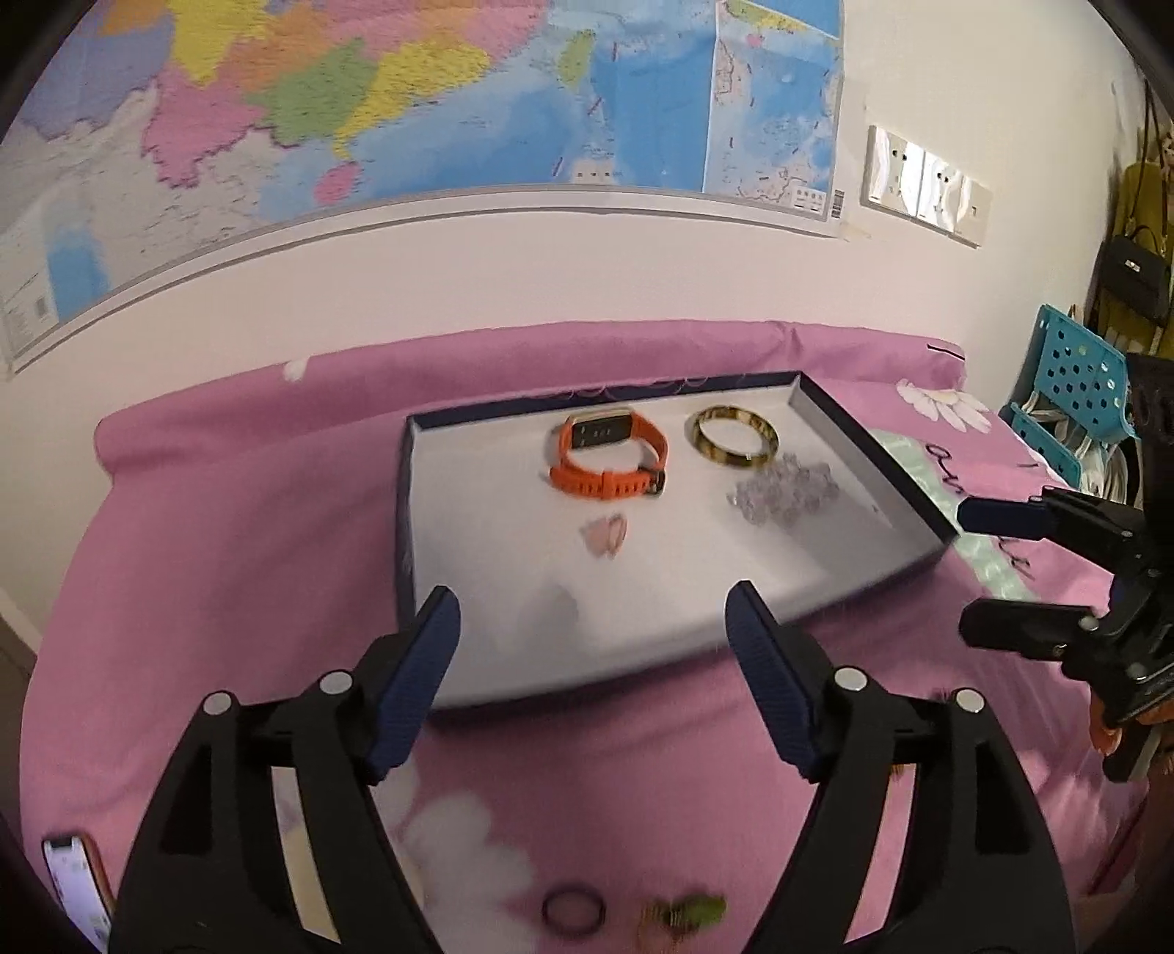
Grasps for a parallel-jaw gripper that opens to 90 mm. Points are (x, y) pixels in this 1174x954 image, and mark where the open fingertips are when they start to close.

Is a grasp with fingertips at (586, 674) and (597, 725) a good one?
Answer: Yes

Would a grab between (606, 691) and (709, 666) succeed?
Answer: No

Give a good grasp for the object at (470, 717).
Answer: [[580, 671], [597, 727]]

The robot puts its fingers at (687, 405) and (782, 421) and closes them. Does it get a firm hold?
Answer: No

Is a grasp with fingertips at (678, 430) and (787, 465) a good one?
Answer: Yes

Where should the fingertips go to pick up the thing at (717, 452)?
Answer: [[682, 433], [784, 443]]

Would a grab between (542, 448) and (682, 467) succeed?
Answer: Yes

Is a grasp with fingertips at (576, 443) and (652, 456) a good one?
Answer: No

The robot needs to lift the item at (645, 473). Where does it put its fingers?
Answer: [[542, 451], [682, 466]]

